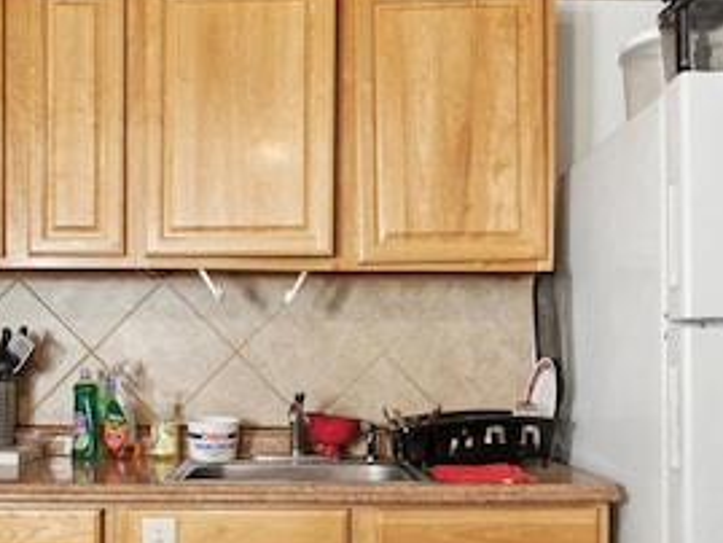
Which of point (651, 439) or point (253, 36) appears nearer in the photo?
point (651, 439)

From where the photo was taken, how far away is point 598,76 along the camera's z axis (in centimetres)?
262

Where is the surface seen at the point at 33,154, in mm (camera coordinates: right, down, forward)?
(-837, -294, 2142)

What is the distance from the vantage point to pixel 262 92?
2.17 m

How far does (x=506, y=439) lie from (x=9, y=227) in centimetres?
137

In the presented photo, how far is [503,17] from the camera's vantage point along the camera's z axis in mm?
2257

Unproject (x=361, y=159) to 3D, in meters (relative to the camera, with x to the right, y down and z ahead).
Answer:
(-0.01, -0.28, 2.20)

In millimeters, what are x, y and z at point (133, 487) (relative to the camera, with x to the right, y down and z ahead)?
(-506, 478, 1794)

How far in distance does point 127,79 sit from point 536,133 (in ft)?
3.41

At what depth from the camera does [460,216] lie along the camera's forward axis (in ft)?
7.22

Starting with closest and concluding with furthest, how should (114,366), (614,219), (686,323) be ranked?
1. (686,323)
2. (614,219)
3. (114,366)

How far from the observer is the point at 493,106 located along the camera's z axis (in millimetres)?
2230

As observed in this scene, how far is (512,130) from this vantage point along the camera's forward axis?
2227 mm

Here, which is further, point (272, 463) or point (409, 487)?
point (272, 463)

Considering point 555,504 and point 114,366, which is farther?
point 114,366

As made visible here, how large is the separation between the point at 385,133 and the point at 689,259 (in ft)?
2.79

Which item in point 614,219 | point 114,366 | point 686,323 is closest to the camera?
point 686,323

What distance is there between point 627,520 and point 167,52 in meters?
1.56

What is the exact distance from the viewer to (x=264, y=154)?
2.16 meters

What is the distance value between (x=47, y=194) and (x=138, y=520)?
876mm

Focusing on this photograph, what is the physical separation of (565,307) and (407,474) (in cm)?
65

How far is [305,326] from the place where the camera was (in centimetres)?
249

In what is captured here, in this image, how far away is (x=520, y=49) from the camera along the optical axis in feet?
7.38
